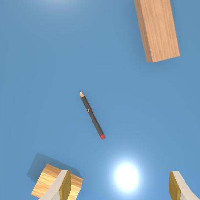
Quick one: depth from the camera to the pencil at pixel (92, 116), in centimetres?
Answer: 44.7 cm, roughly.
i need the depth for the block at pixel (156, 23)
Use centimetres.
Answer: I'd estimate 35.7 cm.
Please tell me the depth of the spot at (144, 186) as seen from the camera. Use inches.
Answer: About 19.0 in.
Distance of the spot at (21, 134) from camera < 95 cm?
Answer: yes
